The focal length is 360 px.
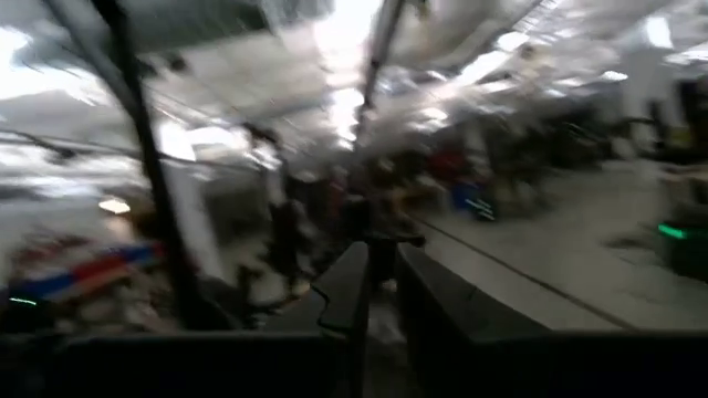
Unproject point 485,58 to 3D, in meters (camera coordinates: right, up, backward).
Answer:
(1.596, 1.693, -4.325)

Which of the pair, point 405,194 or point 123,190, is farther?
point 405,194

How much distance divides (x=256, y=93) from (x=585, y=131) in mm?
4292

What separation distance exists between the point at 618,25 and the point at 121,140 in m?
5.567

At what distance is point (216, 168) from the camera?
4.116 m

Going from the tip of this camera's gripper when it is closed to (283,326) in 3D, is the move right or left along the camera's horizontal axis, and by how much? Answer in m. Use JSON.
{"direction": "left", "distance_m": 0.022}

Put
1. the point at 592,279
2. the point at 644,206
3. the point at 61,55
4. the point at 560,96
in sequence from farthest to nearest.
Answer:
the point at 560,96, the point at 644,206, the point at 592,279, the point at 61,55

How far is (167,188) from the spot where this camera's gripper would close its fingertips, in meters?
0.672

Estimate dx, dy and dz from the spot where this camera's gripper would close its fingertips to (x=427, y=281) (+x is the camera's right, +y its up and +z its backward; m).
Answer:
(0.006, 0.000, 0.031)

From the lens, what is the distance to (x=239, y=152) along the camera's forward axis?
4.138 meters

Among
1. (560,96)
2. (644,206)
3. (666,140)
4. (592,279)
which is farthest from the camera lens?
(560,96)

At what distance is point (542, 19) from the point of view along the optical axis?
3.997 meters

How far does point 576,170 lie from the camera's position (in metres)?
4.804

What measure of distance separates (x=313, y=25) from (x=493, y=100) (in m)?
3.115

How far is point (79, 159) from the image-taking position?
3.782m

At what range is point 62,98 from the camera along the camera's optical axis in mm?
3058

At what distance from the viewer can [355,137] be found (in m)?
4.470

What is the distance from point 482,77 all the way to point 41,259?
5.427 metres

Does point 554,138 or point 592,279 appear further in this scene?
point 554,138

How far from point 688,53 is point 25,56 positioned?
5.719 metres

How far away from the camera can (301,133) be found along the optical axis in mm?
4325

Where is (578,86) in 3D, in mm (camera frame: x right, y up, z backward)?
(2994, 1478, -4739)

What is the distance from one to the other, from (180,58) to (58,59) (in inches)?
32.32

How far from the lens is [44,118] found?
3.192 meters

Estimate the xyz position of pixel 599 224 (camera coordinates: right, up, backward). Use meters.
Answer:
(2.990, -0.333, -4.328)

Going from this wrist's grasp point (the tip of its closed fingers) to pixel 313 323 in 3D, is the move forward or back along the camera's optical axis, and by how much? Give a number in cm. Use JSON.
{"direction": "back", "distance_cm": 4.9}

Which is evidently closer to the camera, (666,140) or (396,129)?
(666,140)
